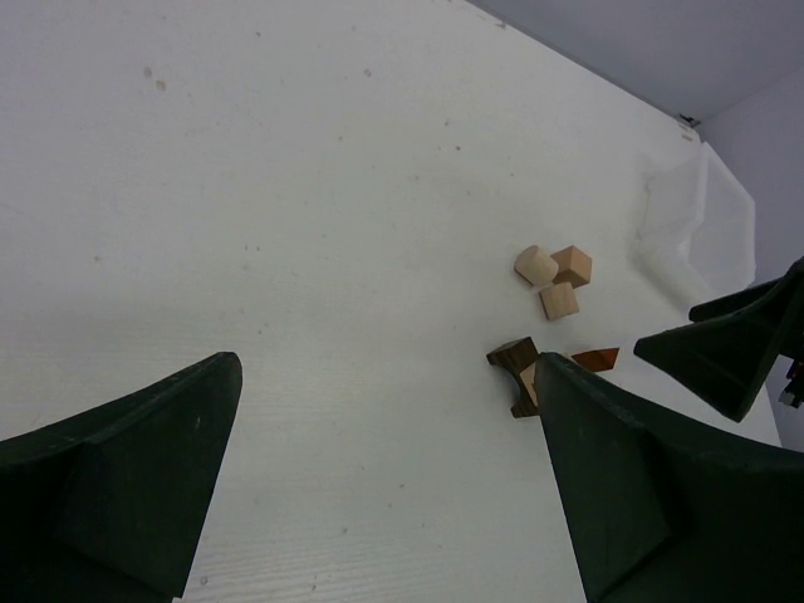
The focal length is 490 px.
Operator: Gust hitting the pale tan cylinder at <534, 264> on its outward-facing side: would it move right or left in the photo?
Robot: left
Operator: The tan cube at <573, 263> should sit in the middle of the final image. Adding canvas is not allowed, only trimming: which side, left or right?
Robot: left
